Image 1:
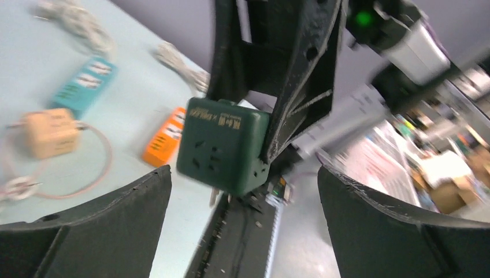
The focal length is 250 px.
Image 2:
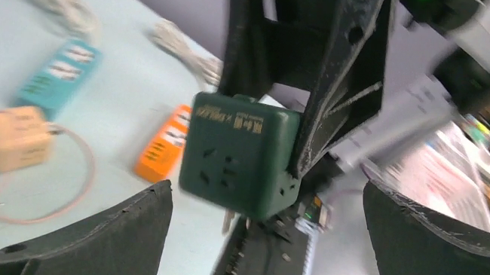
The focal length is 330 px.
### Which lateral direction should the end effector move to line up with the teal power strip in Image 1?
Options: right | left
left

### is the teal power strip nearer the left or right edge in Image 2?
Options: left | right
left

